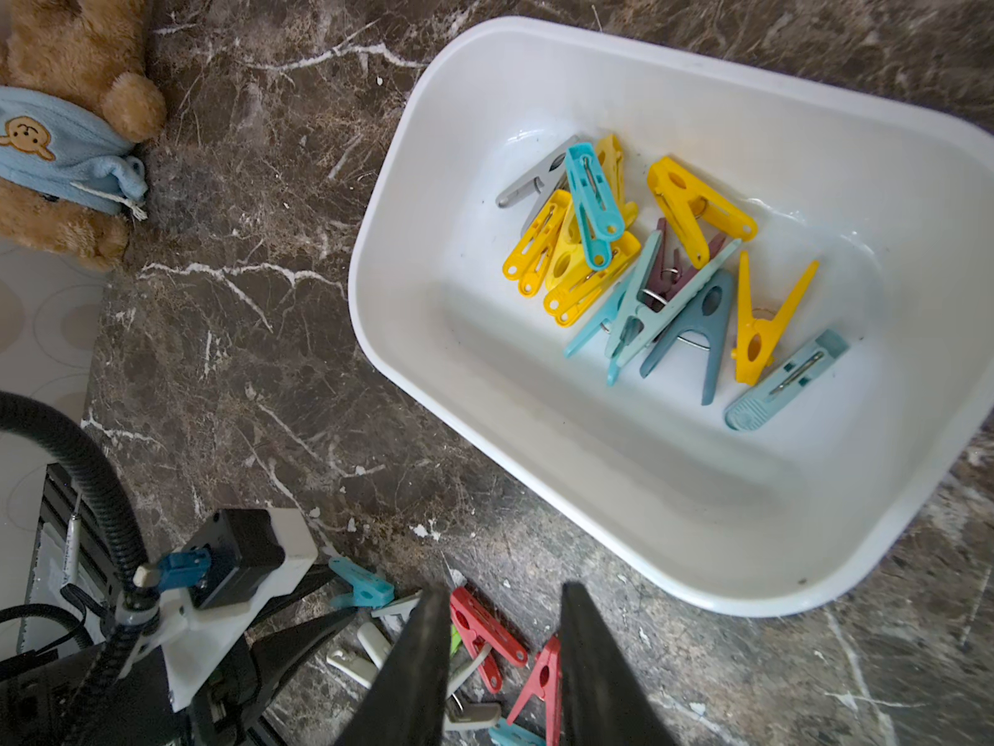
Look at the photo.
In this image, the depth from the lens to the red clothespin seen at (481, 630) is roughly 245 mm.
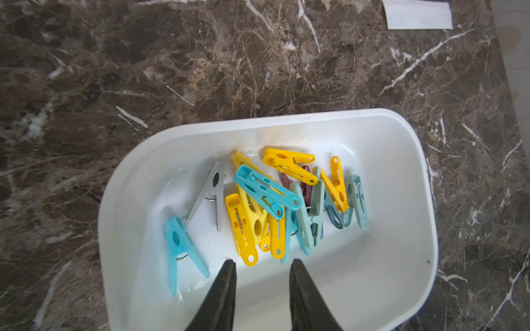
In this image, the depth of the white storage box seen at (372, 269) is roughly 197 mm.
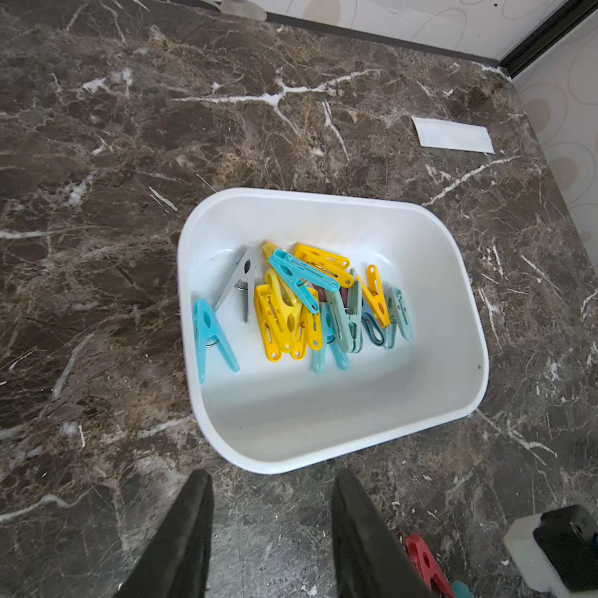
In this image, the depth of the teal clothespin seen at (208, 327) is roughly 238 mm.
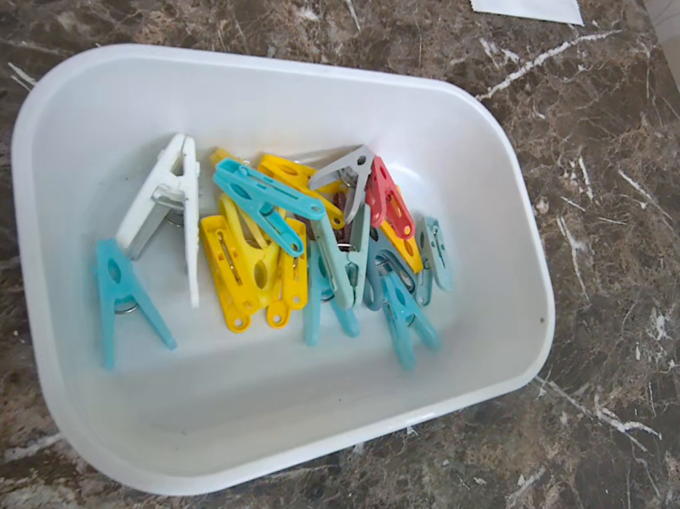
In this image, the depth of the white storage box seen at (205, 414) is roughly 217 mm.
